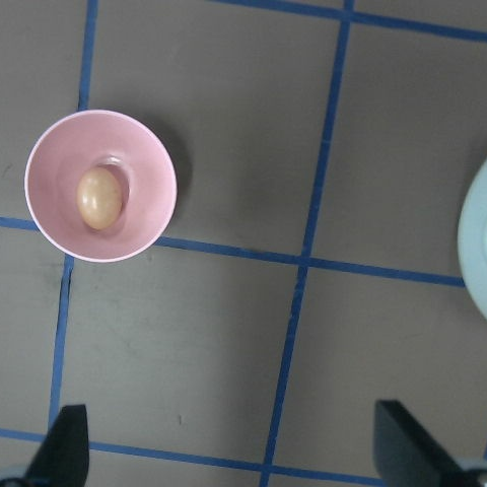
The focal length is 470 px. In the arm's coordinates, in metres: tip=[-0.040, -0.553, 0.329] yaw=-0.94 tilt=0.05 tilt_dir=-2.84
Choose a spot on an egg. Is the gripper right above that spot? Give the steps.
Egg: at (98, 188)
Spot straight below the gripper: (207, 254)
Error right in the image ≈ -0.104 m
Error up in the image ≈ 0.069 m
Image right, in the arm's axes = (cos(yaw), sin(yaw)) = (cos(-0.94), sin(-0.94)) = (0.590, -0.808)
Image up, in the arm's axes = (-sin(yaw), cos(yaw)) = (0.808, 0.590)
Move = error right × image right + error up × image up = -0.104 × (0.590, -0.808) + 0.069 × (0.808, 0.590) = (-0.006, 0.125) m
Target = tip + move = (-0.040, -0.553) + (-0.006, 0.125) = (-0.046, -0.428) m
Distance to move = √((-0.006)² + 0.125²) = 0.125 m
Lined up (within 0.02 m)? 0.125 ≥ 0.02, so no
